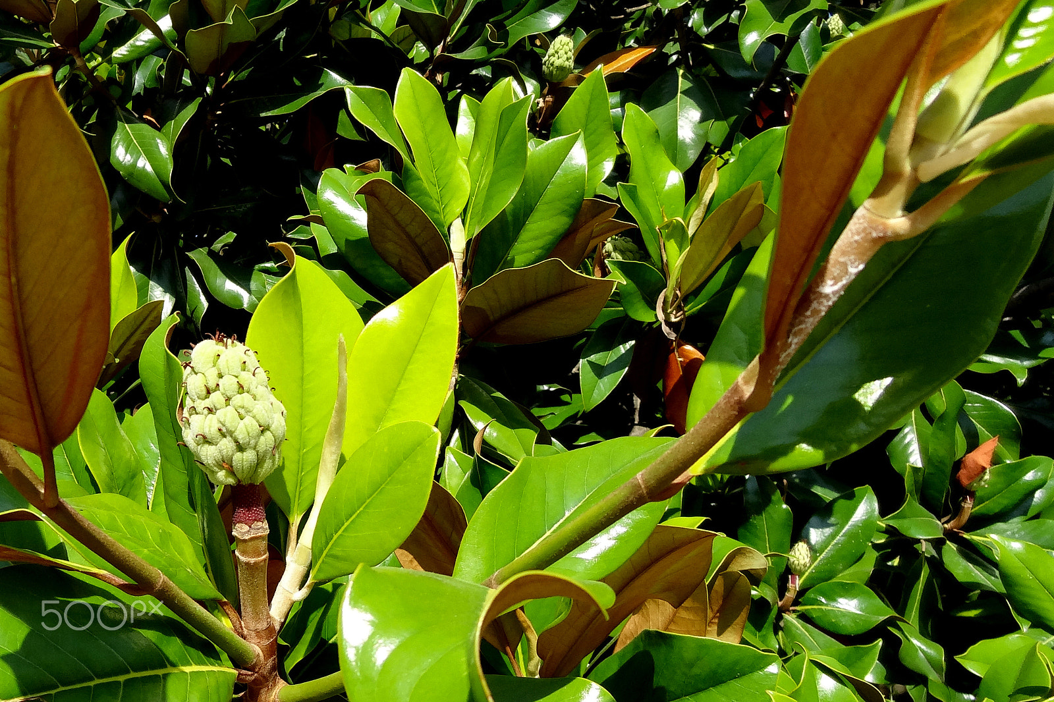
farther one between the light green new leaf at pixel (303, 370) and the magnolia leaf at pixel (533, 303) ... The magnolia leaf
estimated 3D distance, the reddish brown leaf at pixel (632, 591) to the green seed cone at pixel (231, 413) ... 23 centimeters
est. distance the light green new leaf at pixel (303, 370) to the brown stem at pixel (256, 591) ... 12 centimeters
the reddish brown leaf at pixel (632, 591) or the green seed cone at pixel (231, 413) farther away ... The reddish brown leaf
